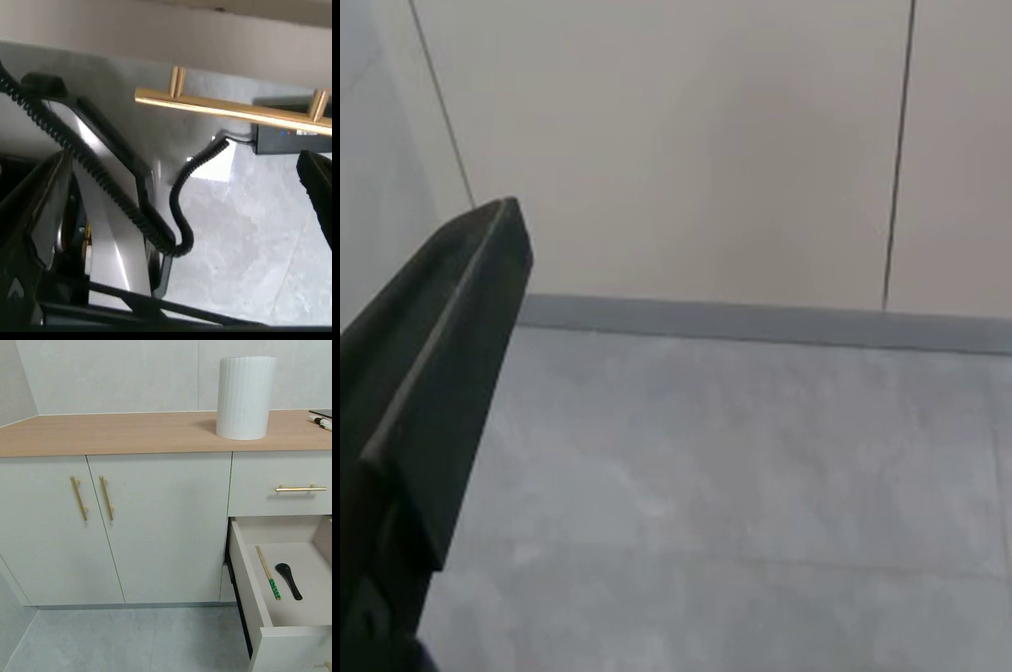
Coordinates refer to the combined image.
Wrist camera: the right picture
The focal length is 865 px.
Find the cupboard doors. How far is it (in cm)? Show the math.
Location: (737, 14)
Opposite edges: (425, 43), (907, 43)
Size in the image = 907 - 425 = 482 px
Physical size ≈ 39.1 cm
Distance = focal length * physical size / size in the image = 865 * 39.1 / 482 = 70.2 cm
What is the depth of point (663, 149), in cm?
76.7
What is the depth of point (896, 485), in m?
0.876
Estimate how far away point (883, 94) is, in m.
0.716
